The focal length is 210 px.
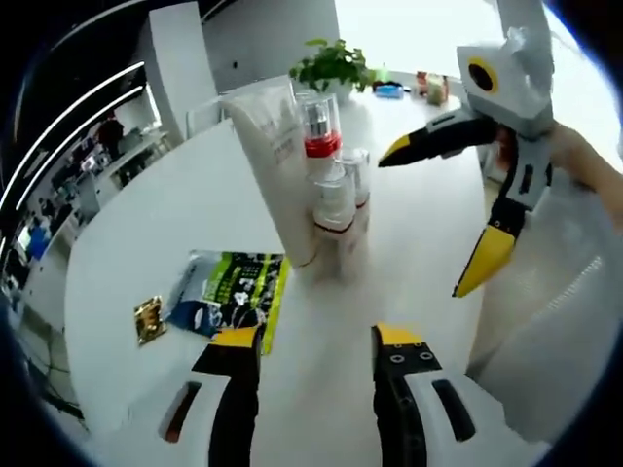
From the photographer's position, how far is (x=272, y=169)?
120 mm

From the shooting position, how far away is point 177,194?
41.8cm

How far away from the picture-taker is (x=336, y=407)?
127 millimetres

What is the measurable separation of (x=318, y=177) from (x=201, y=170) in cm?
48.9

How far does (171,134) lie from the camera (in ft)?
6.862

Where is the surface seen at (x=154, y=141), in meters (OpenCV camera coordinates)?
(-1.860, -1.048, 1.650)

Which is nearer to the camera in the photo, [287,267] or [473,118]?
[473,118]

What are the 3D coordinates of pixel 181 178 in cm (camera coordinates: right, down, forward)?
(-38.3, -15.5, 48.3)

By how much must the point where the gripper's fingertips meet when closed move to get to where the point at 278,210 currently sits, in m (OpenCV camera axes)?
(-0.024, -0.066, 0.021)

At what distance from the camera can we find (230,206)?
33.7cm

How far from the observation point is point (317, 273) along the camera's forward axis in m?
0.218

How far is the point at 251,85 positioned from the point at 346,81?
0.880 m

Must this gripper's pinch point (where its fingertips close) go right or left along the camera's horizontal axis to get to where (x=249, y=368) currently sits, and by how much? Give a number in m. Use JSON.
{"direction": "left", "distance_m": 0.025}

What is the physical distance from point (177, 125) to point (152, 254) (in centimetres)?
260.1

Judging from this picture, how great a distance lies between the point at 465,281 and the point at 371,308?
10.9cm

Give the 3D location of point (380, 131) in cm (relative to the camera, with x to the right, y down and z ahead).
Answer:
(17.6, -27.8, 50.2)

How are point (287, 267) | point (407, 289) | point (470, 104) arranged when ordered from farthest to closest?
point (287, 267)
point (407, 289)
point (470, 104)

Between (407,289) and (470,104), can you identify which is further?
(407,289)

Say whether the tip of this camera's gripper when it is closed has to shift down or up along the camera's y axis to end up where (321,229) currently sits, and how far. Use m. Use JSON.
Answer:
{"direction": "up", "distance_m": 0.053}

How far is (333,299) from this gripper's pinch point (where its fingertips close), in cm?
8.2

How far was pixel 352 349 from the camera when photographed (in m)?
0.163

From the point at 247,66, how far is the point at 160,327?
3321mm

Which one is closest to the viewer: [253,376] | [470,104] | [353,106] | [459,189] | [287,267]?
[253,376]

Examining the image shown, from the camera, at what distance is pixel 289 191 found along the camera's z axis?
138 mm

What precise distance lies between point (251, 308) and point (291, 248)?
8.5 cm

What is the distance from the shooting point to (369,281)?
8.24 inches

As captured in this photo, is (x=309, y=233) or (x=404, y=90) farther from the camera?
(x=404, y=90)
